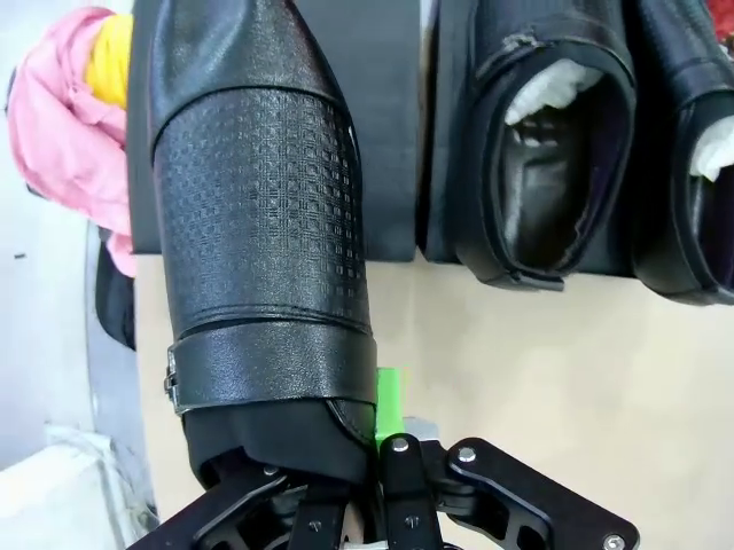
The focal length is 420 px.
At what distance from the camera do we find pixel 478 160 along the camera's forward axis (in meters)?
0.188

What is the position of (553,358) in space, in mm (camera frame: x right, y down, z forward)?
(158, 66, 331)

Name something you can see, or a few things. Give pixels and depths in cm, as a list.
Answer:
- pink cloth (69, 138): 53.2 cm
- held shoe (265, 229): 10.6 cm

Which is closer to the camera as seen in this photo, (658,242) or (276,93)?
(276,93)

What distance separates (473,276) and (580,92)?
0.564 feet

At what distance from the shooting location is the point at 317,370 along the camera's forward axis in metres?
0.105

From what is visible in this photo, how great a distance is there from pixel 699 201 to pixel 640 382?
0.189 m

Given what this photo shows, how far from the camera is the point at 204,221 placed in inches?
4.18

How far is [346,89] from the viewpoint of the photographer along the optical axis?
0.246 metres

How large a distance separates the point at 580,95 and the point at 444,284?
182 millimetres

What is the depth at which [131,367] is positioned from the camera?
1265mm

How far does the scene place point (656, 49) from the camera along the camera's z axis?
18.1cm

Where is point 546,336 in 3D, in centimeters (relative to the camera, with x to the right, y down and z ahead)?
(15.0, 4.6, 33.1)

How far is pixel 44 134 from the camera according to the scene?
20.33 inches

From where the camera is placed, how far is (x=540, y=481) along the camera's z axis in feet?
0.279

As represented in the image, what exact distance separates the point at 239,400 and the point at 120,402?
4.974 ft

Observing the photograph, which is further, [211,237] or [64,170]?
[64,170]

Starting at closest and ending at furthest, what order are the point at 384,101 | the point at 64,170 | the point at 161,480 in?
1. the point at 384,101
2. the point at 161,480
3. the point at 64,170
